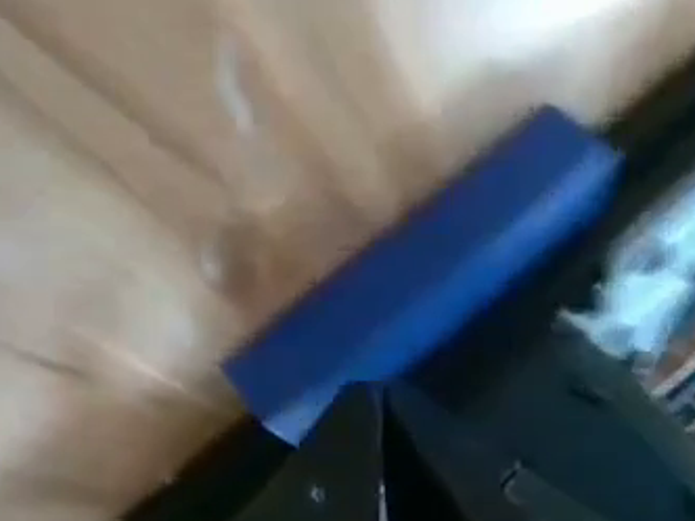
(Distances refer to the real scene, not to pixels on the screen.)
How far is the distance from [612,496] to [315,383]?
55mm

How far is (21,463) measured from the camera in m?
0.10

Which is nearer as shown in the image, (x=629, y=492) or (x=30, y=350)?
(x=30, y=350)

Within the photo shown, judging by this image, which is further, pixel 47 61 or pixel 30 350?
pixel 30 350

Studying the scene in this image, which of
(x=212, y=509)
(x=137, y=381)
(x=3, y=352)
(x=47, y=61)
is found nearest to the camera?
(x=47, y=61)

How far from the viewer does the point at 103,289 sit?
8.7 centimetres

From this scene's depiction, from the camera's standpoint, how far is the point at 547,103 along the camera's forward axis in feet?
0.42

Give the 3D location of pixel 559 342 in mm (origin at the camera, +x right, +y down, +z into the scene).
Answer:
(41, 16, 132)

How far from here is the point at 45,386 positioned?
0.09 metres

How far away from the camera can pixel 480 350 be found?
0.13 meters

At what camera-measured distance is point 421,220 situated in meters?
0.12

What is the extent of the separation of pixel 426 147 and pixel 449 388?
45 millimetres

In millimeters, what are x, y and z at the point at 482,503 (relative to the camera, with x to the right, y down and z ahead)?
(13, 24, 67)

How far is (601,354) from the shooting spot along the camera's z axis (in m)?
0.14

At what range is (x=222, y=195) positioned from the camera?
0.09 m

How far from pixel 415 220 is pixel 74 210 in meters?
0.06

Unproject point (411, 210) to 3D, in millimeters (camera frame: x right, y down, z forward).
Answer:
(11, -9, 123)

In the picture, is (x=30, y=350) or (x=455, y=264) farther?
(x=455, y=264)

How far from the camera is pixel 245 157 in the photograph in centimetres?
8.7

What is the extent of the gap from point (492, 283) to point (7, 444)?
85 millimetres

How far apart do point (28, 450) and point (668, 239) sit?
0.13 meters

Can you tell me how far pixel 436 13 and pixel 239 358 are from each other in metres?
0.06

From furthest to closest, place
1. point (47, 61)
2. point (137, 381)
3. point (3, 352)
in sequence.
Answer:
point (137, 381) > point (3, 352) > point (47, 61)
